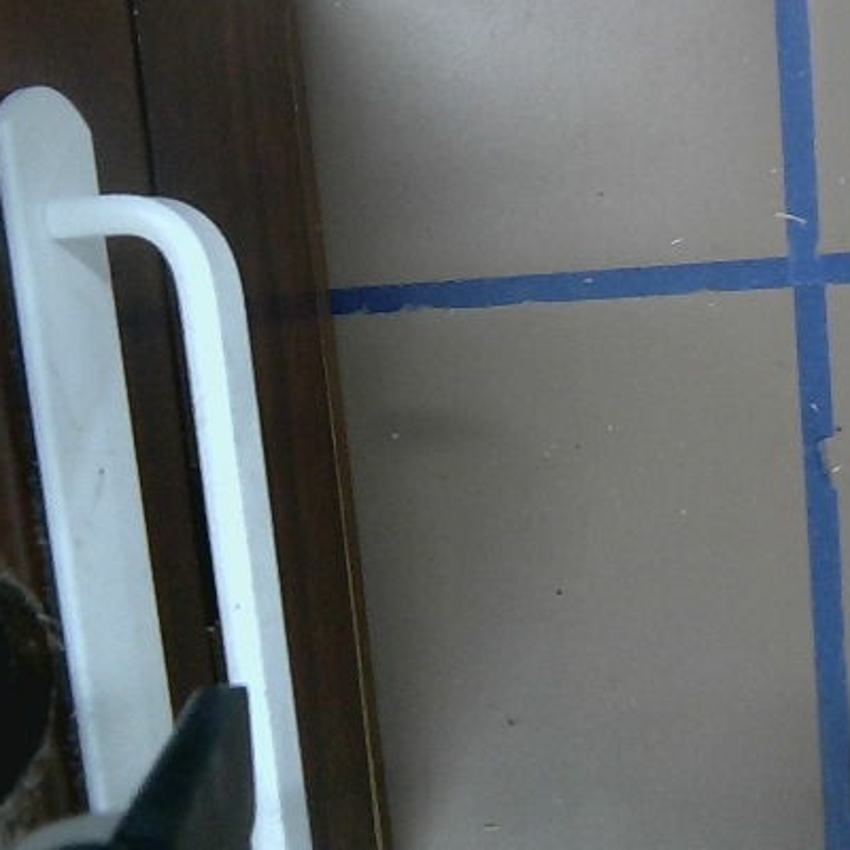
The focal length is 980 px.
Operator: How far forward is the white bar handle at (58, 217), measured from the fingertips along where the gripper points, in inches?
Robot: 1.2
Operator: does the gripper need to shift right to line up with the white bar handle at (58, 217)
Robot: No.
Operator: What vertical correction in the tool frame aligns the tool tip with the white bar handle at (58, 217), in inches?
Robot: 3.1 up
